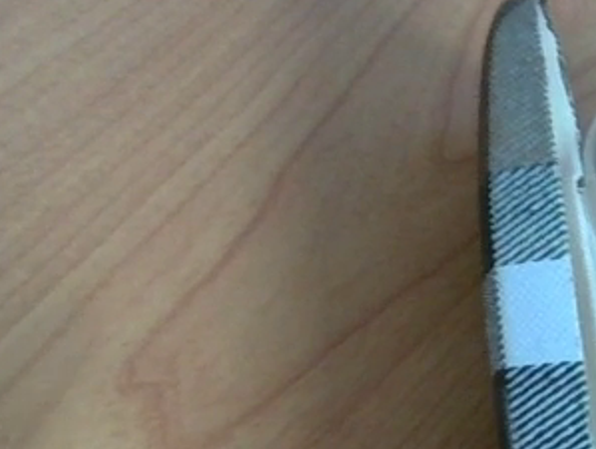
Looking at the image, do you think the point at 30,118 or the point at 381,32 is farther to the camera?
the point at 381,32

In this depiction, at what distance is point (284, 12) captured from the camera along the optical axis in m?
0.185

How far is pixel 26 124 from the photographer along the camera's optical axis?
15.7 centimetres

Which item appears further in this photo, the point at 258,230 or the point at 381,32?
the point at 381,32

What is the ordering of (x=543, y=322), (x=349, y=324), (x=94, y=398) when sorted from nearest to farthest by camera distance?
1. (x=543, y=322)
2. (x=94, y=398)
3. (x=349, y=324)

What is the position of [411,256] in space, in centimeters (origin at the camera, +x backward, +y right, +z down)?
(-17.4, 2.5, 0.7)

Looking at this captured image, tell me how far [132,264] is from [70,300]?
0.014m

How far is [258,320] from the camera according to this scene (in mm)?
158

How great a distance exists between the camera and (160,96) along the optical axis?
168mm

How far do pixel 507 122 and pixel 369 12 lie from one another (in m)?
0.069

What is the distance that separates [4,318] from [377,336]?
7.6 cm

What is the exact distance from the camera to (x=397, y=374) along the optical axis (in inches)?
6.46

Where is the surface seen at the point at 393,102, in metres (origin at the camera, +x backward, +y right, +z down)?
(-0.187, 0.022, -0.028)

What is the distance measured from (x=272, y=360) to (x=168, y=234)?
0.108 ft

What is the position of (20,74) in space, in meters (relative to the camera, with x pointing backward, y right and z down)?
(-0.160, -0.057, -0.030)

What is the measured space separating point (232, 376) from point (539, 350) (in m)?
0.060

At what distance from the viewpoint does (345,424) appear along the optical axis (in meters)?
0.157

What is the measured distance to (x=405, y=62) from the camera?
19.1 cm

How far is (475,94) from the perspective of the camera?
0.195 metres

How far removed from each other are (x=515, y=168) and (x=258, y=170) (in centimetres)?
5.9

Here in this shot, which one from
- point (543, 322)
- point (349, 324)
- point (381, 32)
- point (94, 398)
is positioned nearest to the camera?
point (543, 322)

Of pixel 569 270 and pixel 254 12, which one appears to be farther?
pixel 254 12

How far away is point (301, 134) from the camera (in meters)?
0.176
